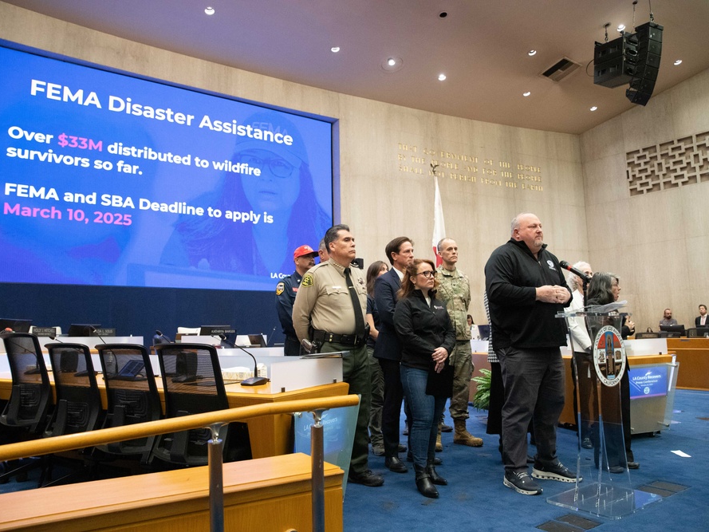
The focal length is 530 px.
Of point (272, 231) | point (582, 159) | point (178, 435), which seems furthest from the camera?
point (582, 159)

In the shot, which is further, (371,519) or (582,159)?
(582,159)

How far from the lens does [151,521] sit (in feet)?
4.44

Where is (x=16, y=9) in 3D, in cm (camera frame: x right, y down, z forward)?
(-451, -342, 705)

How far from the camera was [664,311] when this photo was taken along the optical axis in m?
10.9

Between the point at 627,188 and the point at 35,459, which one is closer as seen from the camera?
the point at 35,459

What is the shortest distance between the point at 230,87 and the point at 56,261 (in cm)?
390

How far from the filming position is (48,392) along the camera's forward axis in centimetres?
309

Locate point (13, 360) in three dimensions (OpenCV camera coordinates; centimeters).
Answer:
(-208, 58, 322)

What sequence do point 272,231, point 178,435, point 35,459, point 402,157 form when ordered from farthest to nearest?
point 402,157
point 272,231
point 35,459
point 178,435

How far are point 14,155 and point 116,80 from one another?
1.83 metres

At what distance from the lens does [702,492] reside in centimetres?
276

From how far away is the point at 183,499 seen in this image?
139 centimetres

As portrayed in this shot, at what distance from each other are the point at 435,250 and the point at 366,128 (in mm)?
3355

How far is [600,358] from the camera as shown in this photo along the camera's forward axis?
2587 millimetres

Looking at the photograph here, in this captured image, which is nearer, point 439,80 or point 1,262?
point 1,262

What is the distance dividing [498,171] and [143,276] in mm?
7868

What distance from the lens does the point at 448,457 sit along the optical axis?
3.67 metres

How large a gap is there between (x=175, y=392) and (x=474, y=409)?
13.5 ft

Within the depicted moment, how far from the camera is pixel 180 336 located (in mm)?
5279

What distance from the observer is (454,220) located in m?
11.0

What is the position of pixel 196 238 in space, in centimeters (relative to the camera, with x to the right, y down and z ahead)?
(-237, -42, 792)

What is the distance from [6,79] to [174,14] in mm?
2348
